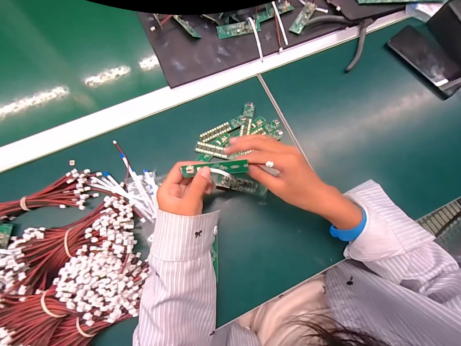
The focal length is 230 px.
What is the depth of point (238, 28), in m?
0.423
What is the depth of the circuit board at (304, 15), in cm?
43.6
